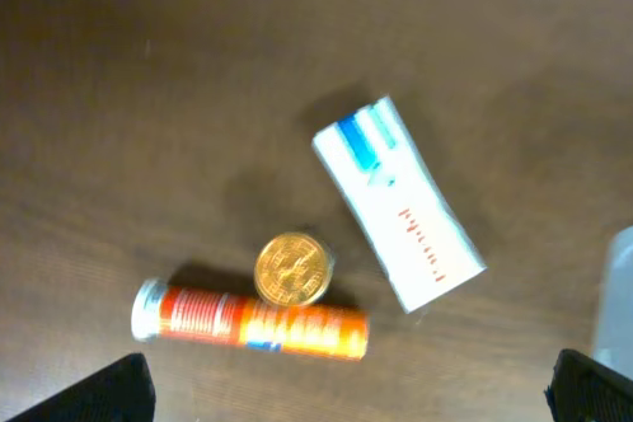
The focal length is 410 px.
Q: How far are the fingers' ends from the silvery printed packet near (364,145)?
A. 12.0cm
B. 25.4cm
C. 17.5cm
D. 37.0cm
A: C
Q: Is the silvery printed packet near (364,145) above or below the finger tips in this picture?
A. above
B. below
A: A
